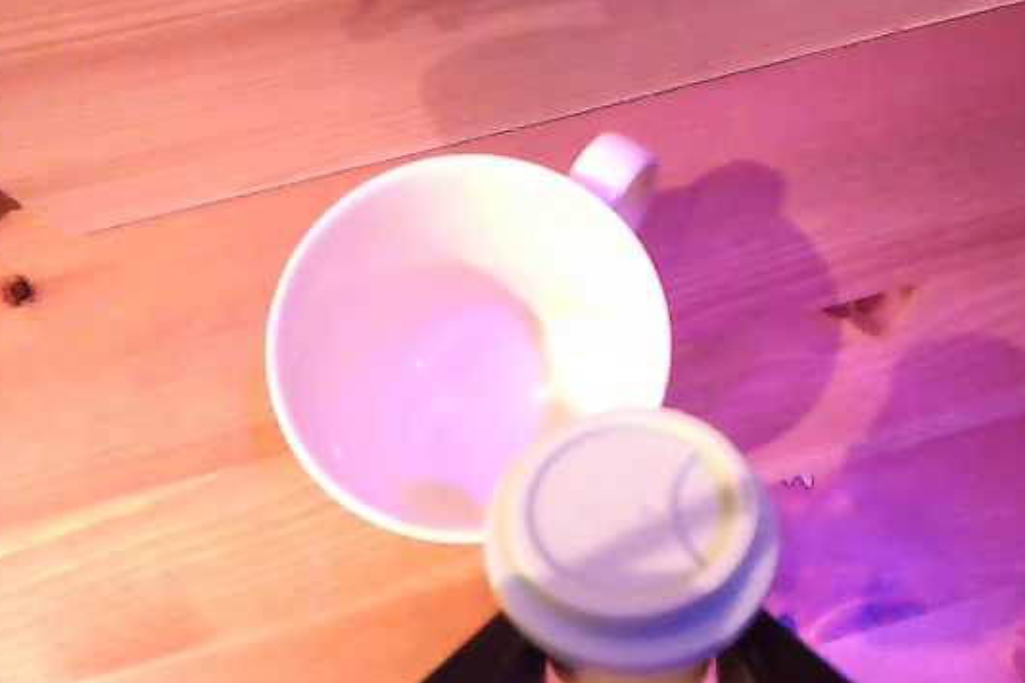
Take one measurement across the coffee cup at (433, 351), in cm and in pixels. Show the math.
Real size ≈ 7.8 cm
Edge pixels: (267, 368), (669, 329)
Apparent size = sqrt((669 - 267)^2 + (368 - 329)^2) = 404 px
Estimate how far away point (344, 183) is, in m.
0.26
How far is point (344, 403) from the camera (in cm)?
20.8
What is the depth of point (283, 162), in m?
0.25
